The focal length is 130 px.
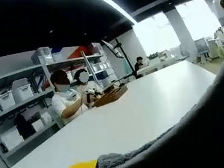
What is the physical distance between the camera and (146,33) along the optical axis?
561.8 centimetres

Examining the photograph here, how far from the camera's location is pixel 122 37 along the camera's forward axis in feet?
20.44

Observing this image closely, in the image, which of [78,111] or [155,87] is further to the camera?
[78,111]

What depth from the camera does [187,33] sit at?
4656 millimetres

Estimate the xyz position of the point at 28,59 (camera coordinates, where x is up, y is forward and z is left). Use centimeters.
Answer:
(72.5, 280.3, 214.6)

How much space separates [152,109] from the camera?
21.66 inches

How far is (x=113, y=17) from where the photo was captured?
451.9cm

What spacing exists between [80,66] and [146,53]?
3287 millimetres

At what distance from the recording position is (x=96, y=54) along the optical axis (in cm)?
483.8

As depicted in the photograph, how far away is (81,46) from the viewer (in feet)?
16.76

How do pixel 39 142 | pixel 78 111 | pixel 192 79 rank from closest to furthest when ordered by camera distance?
pixel 192 79 < pixel 78 111 < pixel 39 142

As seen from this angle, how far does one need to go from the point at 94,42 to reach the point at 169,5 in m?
4.04

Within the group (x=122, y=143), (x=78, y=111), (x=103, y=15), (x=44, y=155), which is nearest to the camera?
(x=122, y=143)

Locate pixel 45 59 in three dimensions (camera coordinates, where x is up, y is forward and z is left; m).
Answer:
(0.590, 2.537, 1.468)

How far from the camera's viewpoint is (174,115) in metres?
0.40

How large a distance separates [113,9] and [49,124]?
4.02 m

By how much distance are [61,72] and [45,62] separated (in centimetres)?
129.8

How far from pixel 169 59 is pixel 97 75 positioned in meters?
2.72

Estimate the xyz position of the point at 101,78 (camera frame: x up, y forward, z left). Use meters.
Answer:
(0.199, 4.908, 0.425)

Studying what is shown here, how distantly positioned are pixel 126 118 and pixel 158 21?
5.93m

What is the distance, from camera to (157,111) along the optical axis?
0.50 meters

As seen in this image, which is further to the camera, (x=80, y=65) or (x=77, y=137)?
(x=80, y=65)

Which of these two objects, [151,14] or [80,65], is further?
[151,14]
